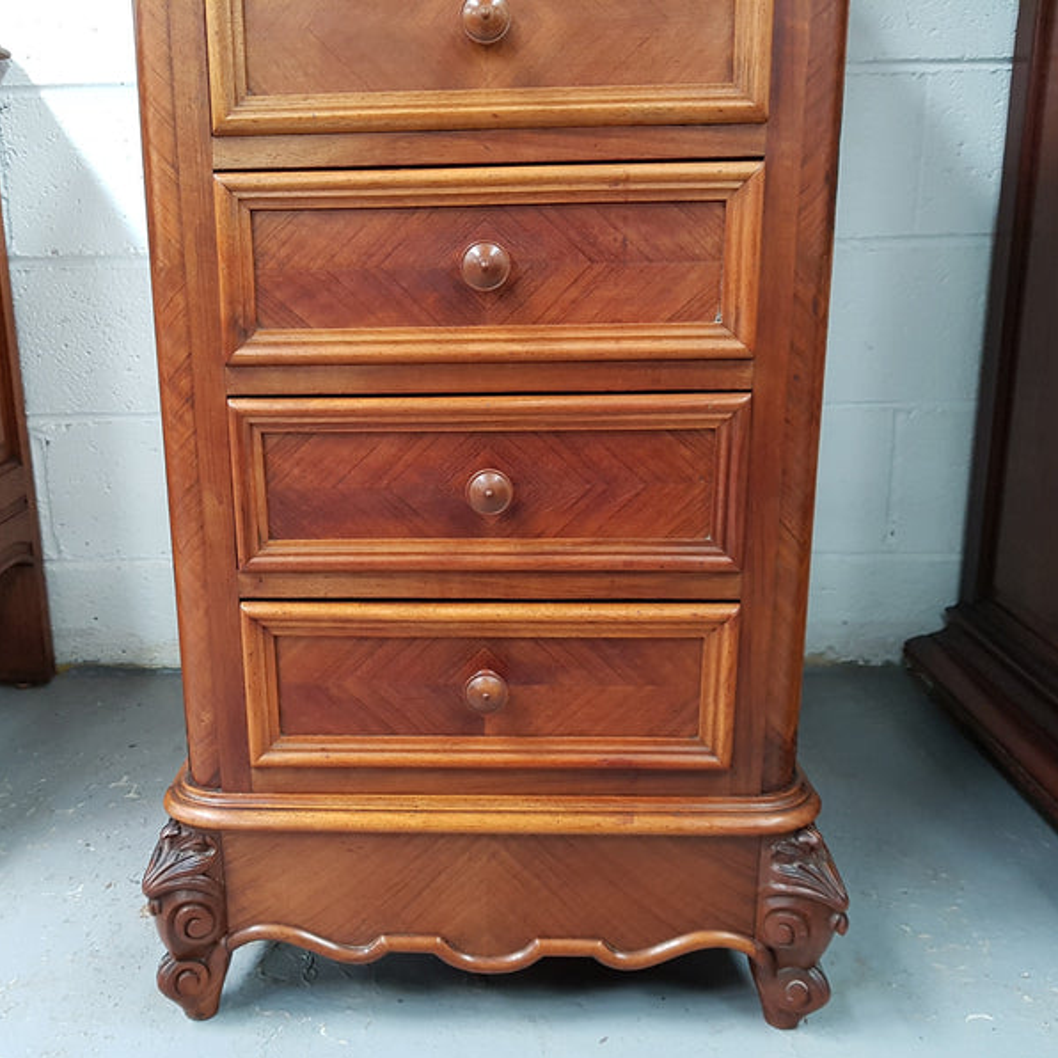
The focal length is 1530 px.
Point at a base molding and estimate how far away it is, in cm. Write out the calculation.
Position in the image: (496, 900)
Endpoints: (144, 890), (842, 906)
Apparent span = √((842 - 144)² + (906 - 890)²) = 698 px
Physical span ≈ 51.1 cm
Depth = focal length × physical span / apparent span = 1530 × 51.1 / 698 = 112.0 cm
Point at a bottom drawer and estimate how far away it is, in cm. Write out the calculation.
Position in the image: (490, 684)
Endpoints: (249, 684), (732, 687)
Apparent span = √((732 - 249)² + (687 - 684)²) = 483 px
Physical span ≈ 34.6 cm
Depth = focal length × physical span / apparent span = 1530 × 34.6 / 483 = 109.6 cm
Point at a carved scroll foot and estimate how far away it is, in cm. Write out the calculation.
Position in the image: (190, 916)
Endpoints: (181, 824), (199, 1019)
Apparent span = √((199 - 181)² + (1019 - 824)²) = 196 px
Physical span ≈ 14.4 cm
Depth = focal length × physical span / apparent span = 1530 × 14.4 / 196 = 112.4 cm
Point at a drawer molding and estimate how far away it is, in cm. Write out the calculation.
Position in the image: (487, 215)
Endpoints: (221, 274), (758, 258)
Apparent span = √((758 - 221)² + (274 - 258)²) = 537 px
Physical span ≈ 36.4 cm
Depth = focal length × physical span / apparent span = 1530 × 36.4 / 537 = 103.7 cm
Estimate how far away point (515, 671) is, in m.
1.095
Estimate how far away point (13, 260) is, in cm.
166.7
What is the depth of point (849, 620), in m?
1.732
